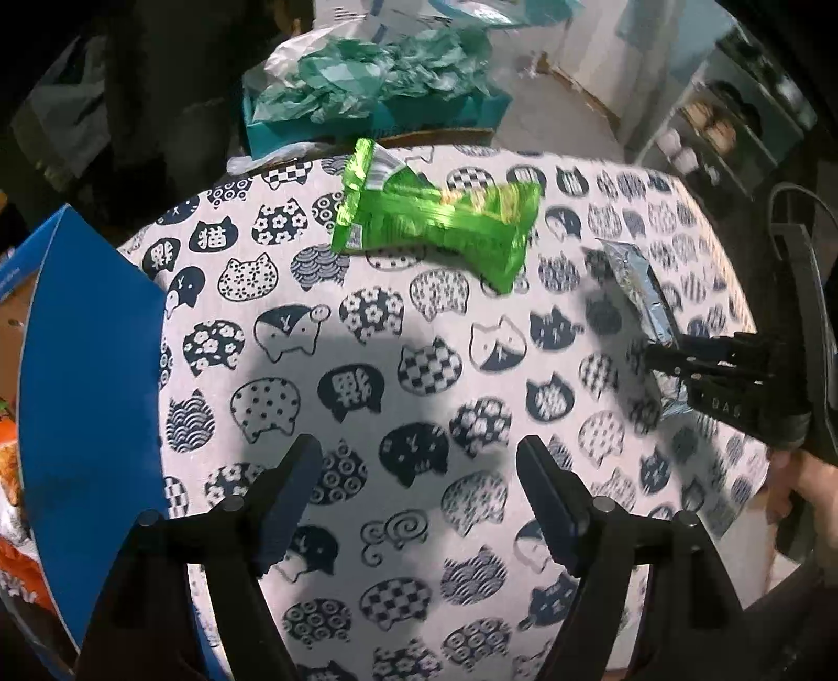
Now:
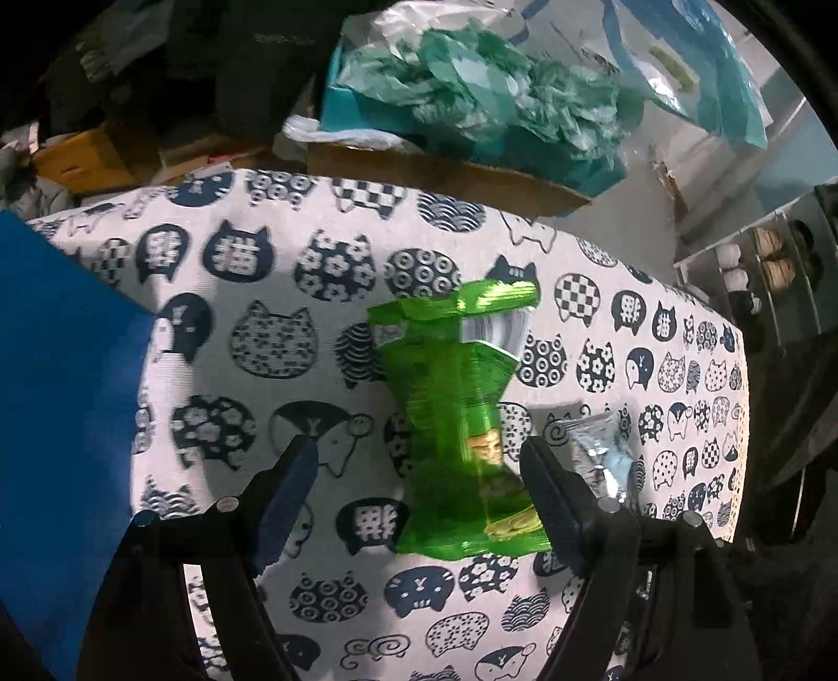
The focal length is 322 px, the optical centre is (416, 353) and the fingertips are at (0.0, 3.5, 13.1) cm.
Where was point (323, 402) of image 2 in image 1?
[290, 305]
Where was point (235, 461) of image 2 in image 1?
[232, 362]
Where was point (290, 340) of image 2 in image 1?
[258, 273]
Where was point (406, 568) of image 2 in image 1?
[394, 427]
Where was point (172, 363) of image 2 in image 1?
[180, 311]
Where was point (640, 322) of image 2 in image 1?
[543, 187]
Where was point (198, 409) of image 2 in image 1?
[201, 332]
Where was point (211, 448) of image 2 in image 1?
[214, 357]
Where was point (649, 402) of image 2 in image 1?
[590, 249]
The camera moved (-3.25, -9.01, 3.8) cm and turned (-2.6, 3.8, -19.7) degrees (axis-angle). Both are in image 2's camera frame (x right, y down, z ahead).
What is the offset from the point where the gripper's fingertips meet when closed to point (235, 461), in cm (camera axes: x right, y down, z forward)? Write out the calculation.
Match in image 1: (232, 362)
Lens distortion: too large to triangulate
Depth by eye ~ 12.4 cm
Right of the camera ~ -8.3 cm
Down from the camera ~ 5.0 cm
From the fingertips = (right, down, depth) - fingertips = (-8.3, 5.0, 12.4) - (0.0, 3.5, 13.1) = (-8.3, 1.5, -0.7) cm
Between the fingers? no
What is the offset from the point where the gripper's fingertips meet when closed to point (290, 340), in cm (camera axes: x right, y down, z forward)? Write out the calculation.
Match in image 1: (258, 273)
Lens distortion: too large to triangulate
Depth by eye ~ 14.4 cm
Right of the camera ~ -6.0 cm
Down from the camera ~ -0.6 cm
From the fingertips = (right, down, depth) - fingertips = (-6.0, -0.6, 14.4) - (0.0, 3.5, 13.1) = (-6.0, -4.1, 1.3) cm
Between the fingers? no
